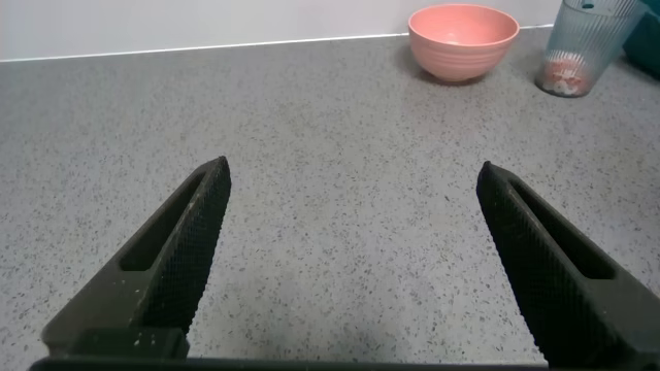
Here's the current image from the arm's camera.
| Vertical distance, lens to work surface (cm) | 26 |
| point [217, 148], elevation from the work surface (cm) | 0 |
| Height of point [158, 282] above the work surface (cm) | 19 |
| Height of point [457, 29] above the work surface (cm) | 5 |
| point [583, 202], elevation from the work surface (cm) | 0 |
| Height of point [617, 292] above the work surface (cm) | 19 |
